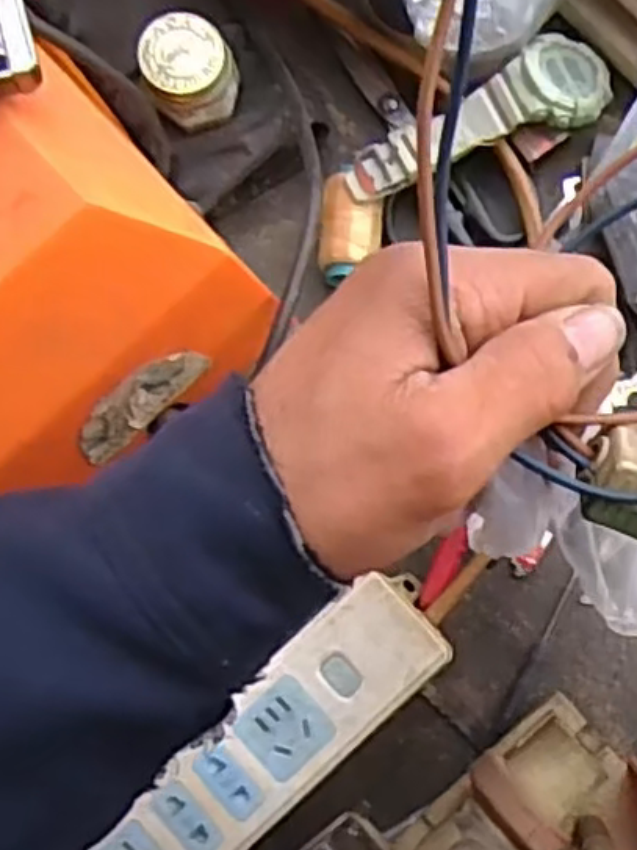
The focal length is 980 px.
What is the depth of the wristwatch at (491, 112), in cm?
43.6
